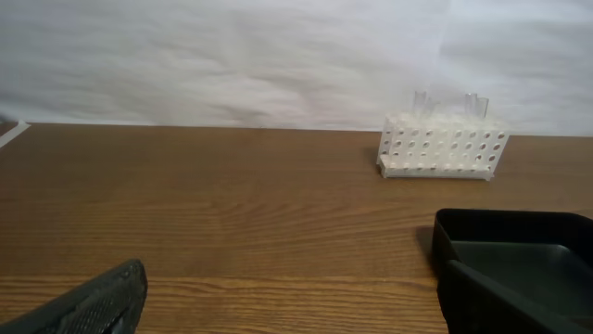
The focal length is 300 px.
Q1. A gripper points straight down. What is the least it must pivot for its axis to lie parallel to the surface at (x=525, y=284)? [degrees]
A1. 90 degrees

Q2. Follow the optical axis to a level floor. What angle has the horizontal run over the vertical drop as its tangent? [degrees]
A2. 60 degrees

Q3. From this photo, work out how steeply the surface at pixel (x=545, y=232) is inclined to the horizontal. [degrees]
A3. 84 degrees

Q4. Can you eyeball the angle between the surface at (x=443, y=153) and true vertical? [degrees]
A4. 1 degree

